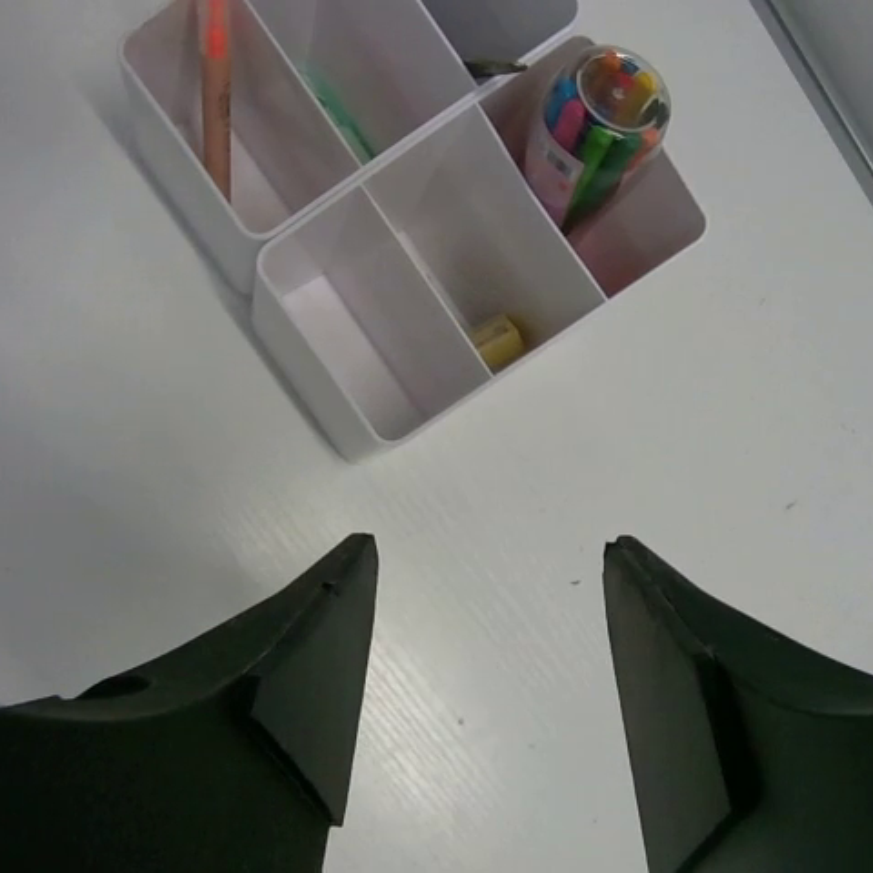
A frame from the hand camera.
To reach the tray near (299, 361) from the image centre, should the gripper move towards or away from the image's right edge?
away from
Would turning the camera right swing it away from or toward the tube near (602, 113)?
toward
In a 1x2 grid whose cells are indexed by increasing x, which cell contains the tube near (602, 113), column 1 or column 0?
column 1
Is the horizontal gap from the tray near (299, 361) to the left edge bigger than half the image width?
no
